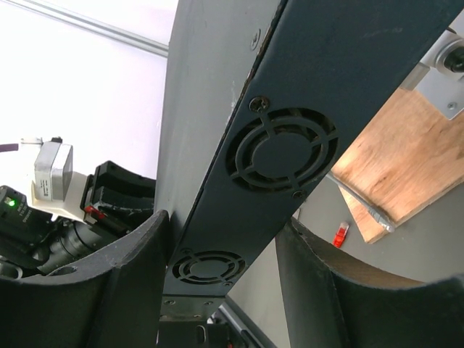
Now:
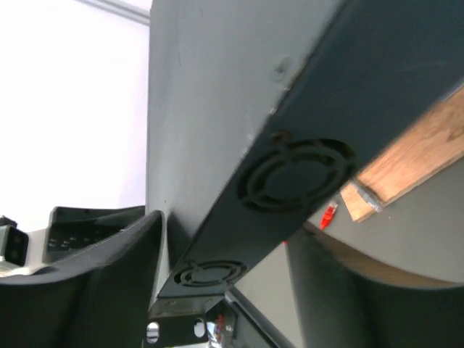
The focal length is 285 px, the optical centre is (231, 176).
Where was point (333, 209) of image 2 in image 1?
[344, 230]
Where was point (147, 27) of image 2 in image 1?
[166, 59]
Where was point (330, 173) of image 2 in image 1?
[315, 149]
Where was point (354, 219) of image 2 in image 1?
[366, 240]
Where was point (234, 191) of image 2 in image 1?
[224, 163]
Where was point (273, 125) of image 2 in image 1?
[254, 91]
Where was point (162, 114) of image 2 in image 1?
[172, 123]
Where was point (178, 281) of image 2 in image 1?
[177, 275]
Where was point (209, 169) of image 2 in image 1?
[204, 149]
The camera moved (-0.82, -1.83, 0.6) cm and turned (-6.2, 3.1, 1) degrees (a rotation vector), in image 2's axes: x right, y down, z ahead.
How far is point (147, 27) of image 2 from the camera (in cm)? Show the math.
Match in image 1: (166, 59)
Lens distortion: small
With the camera's turn undone = (166, 59) rotated by (6.2, -3.1, -1) degrees = (143, 20)
Disparity in y = 20 - 27 = -7 px, too small to triangulate
Depth ~ 87.7 cm
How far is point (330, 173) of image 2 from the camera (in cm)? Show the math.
Match in image 1: (315, 149)
Lens distortion: small
With the camera's turn undone = (315, 149) rotated by (6.2, -3.1, -1) degrees = (299, 117)
Disparity in y = 117 - 173 = -56 px
Pixels from centre = 117 - 176 = -59 px
Depth = (focal length * move down - pixels from centre * move ahead) / disparity = (285 * (-1.83) - (-59) * 0.6) / (-56) = (-521.55 - (-35.4)) / (-56) = -486.15 / (-56) = 8.7 cm
